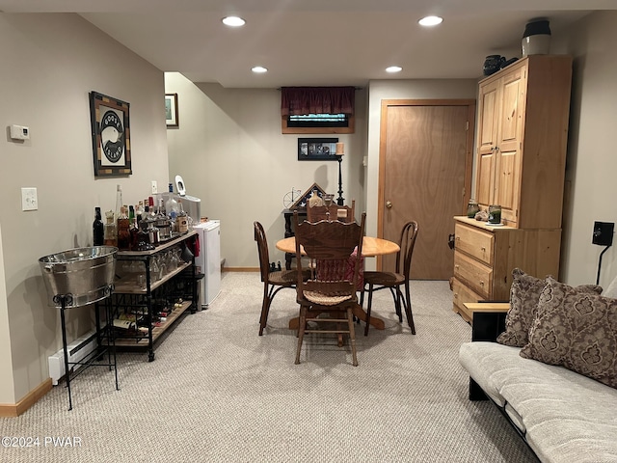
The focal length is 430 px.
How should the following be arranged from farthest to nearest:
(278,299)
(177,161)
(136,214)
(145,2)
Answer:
(177,161), (278,299), (136,214), (145,2)

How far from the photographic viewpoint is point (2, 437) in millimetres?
2059

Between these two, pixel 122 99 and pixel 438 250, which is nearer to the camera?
pixel 122 99

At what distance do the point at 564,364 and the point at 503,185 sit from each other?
1724 millimetres

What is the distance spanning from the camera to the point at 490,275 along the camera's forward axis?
314 centimetres

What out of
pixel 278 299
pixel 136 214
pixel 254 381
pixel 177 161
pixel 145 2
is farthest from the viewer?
pixel 177 161

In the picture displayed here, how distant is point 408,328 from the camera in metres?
3.51

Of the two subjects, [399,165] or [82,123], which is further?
[399,165]

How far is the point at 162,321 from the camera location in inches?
131

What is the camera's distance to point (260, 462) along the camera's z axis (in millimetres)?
1876

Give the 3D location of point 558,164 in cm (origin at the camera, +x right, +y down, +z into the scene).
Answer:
(175, -47, 298)

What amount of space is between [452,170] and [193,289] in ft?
10.4

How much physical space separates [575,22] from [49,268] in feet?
11.9

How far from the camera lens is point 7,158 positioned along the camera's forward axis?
2.15m

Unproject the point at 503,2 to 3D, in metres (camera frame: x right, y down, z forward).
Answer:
(0.94, -1.10, 2.04)

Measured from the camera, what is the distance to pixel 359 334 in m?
3.38

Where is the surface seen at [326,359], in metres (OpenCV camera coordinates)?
(0.12, 0.88, 2.92)

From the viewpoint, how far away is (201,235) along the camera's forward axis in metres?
3.88

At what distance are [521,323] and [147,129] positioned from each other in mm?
3391

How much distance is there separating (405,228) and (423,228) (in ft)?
5.21

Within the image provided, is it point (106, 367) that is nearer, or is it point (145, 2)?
point (145, 2)

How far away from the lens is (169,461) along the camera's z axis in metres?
1.88

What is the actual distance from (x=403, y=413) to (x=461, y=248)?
6.21ft
